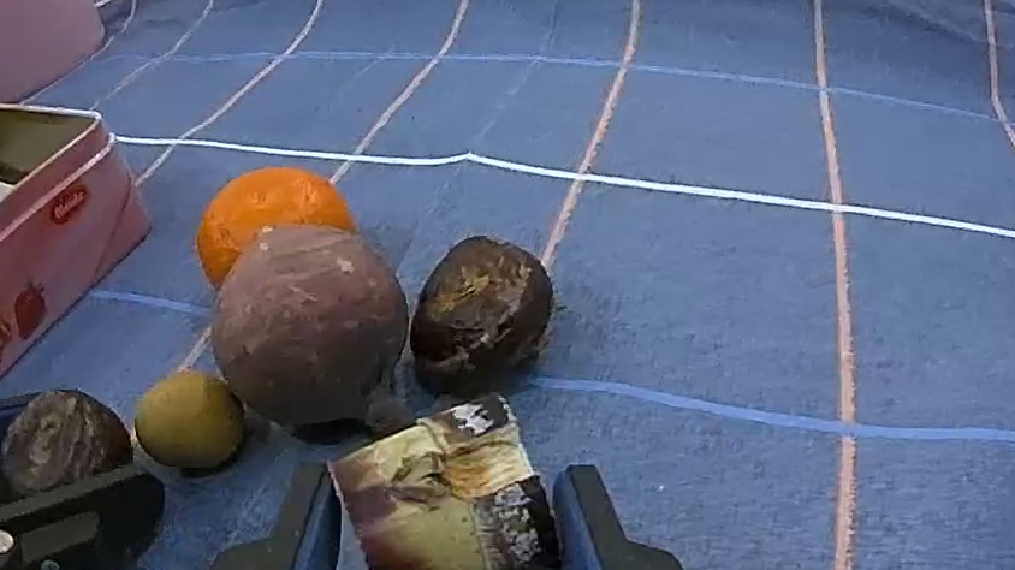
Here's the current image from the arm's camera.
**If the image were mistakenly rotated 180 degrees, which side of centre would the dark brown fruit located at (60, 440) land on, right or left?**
Right.

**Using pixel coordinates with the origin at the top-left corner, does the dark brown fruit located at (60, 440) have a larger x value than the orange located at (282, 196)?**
No.

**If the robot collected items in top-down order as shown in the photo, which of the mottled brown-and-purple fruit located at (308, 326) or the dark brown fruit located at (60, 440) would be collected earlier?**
The mottled brown-and-purple fruit.

